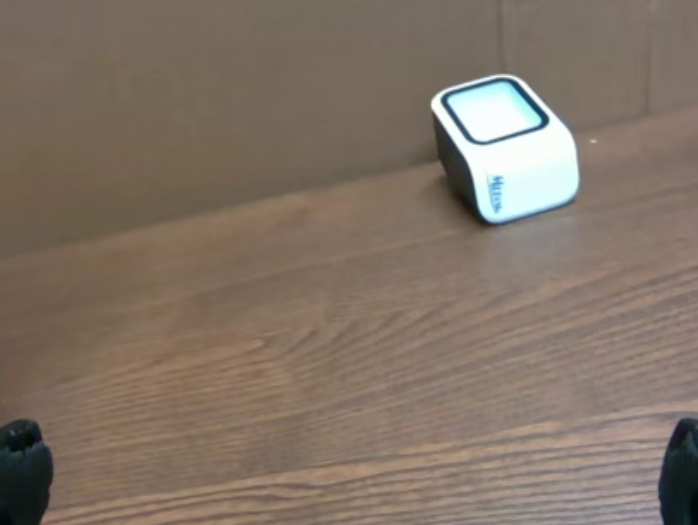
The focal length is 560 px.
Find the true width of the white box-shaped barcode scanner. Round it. About 10 centimeters, judging by the image.
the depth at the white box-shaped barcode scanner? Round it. It's about 45 centimeters away.
